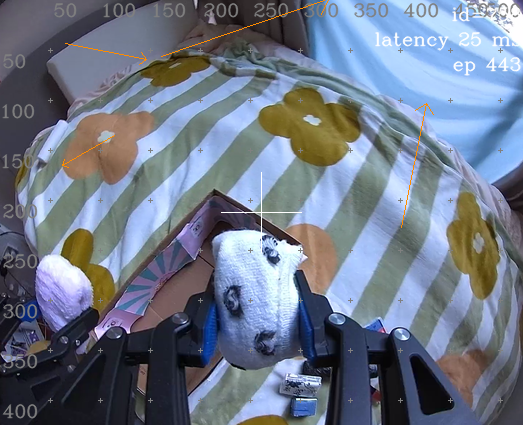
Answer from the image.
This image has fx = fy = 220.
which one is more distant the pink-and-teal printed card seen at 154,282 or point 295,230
point 295,230

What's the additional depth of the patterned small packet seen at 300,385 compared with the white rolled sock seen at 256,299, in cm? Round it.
19 cm

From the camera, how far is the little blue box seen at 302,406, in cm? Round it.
26 cm

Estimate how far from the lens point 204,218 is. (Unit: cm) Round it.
37 cm

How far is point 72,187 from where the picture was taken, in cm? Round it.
39 cm

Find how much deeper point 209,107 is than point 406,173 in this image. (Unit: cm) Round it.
8 cm

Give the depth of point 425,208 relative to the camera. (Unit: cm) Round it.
43 cm

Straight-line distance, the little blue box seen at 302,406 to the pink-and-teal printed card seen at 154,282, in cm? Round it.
33 cm

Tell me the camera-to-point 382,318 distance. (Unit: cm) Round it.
35 cm

